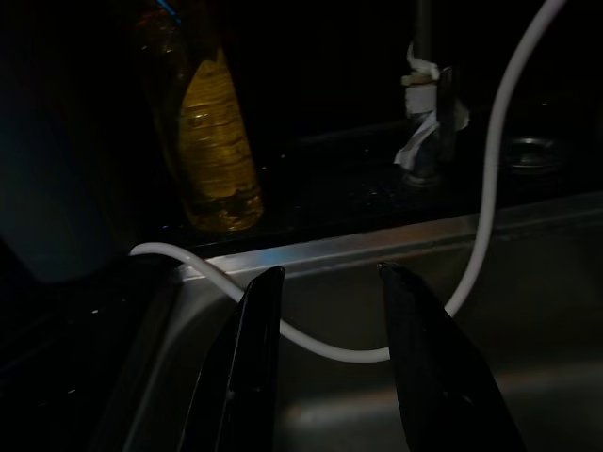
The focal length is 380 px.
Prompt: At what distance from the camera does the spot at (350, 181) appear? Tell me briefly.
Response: Approximately 39.9 cm.

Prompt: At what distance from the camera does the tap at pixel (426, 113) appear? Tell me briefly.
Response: Approximately 33.1 cm.

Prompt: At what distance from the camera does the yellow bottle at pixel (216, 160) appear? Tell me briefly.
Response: Approximately 35.3 cm.

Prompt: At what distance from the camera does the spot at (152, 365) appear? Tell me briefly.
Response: Approximately 27.6 cm.

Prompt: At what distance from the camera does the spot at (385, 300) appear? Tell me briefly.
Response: Approximately 10.9 cm.

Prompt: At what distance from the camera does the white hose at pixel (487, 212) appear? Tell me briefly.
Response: Approximately 32.2 cm.

